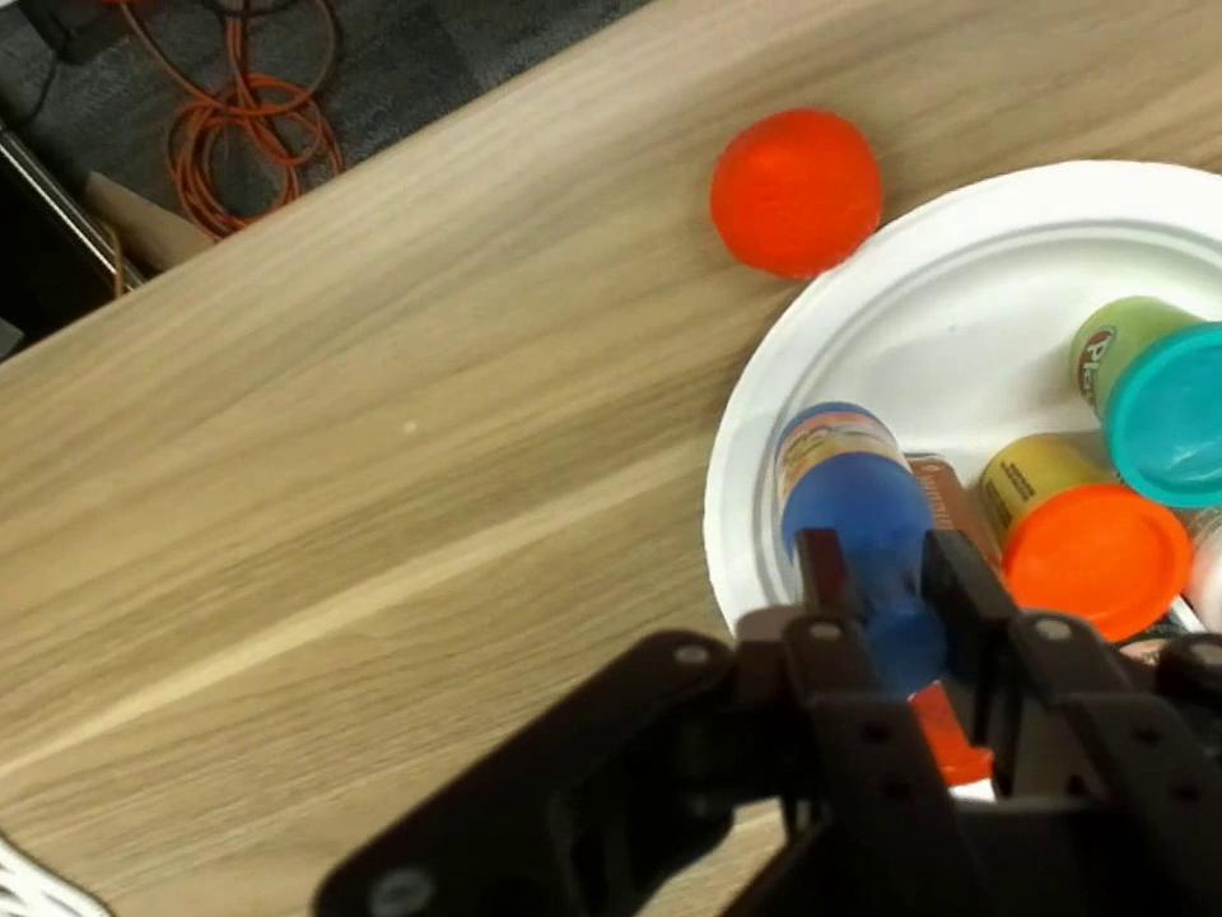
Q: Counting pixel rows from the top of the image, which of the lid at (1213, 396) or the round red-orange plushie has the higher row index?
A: the lid
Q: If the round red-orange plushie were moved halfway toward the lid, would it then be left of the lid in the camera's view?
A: yes
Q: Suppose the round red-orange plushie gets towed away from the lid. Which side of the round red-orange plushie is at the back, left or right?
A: right
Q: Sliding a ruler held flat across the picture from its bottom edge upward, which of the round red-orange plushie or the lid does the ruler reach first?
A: the lid
